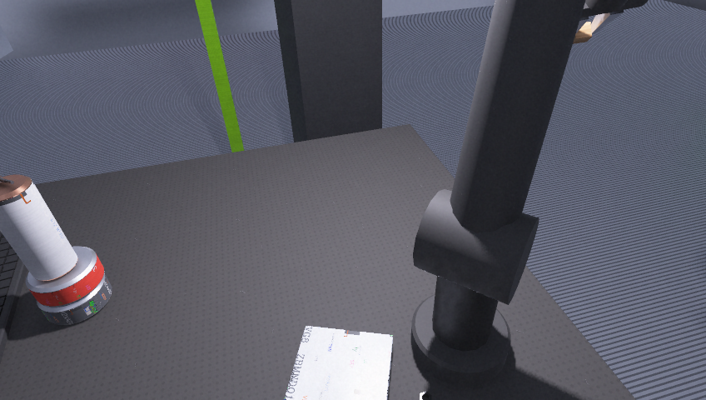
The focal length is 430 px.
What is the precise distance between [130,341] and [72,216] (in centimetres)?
34.6

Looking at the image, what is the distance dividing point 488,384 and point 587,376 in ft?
0.378

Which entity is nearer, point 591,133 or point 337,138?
point 337,138

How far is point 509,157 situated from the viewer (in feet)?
1.180

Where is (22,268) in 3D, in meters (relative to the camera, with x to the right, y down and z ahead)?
(-0.505, 0.105, 0.651)

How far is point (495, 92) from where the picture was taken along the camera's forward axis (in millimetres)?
349

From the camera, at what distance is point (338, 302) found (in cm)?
58.9

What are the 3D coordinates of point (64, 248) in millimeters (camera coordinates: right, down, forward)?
(-369, 62, 544)

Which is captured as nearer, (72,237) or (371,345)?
(371,345)

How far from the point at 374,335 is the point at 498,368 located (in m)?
0.146

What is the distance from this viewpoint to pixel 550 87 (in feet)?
1.116

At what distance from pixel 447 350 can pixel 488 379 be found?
5.6cm

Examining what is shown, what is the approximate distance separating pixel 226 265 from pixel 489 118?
0.463 m

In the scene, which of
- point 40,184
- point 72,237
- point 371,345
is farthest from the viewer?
point 40,184

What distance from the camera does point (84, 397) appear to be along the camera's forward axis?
493 mm

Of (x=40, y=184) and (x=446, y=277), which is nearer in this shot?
(x=446, y=277)

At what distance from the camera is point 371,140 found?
95.0 centimetres

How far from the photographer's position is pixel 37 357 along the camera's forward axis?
21.18 inches

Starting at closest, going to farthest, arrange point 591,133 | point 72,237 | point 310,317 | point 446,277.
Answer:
point 446,277, point 310,317, point 72,237, point 591,133

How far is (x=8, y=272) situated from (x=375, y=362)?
56.7 cm

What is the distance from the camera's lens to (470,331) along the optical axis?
0.460 metres

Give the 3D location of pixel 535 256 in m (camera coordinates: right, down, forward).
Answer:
(0.716, 0.220, 1.667)

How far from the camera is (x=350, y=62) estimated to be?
1337 mm
